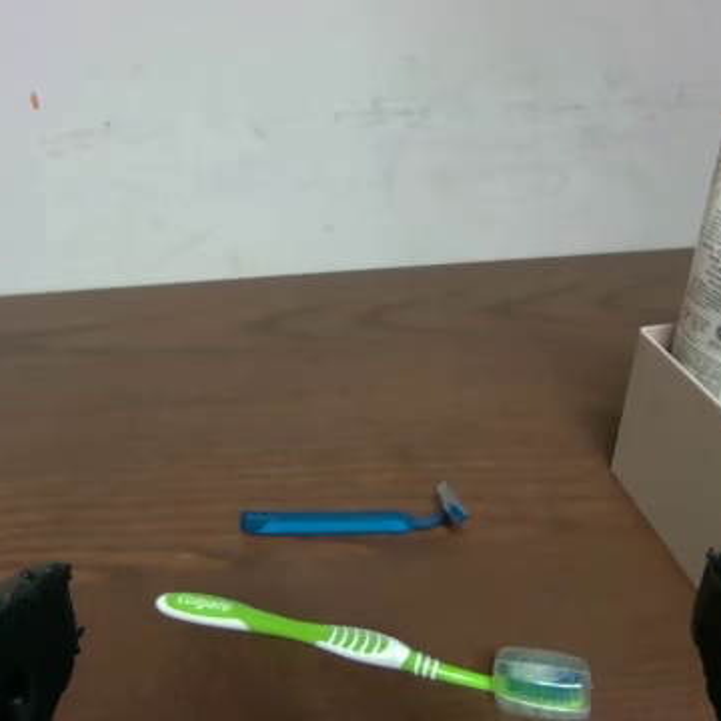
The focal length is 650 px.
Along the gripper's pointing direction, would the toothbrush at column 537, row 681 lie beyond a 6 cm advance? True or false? True
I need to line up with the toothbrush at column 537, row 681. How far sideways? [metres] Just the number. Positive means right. 0.064
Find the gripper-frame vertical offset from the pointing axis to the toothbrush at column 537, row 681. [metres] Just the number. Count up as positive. -0.146
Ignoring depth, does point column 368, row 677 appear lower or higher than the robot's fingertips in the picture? Lower
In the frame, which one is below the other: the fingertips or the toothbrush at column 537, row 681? The toothbrush at column 537, row 681
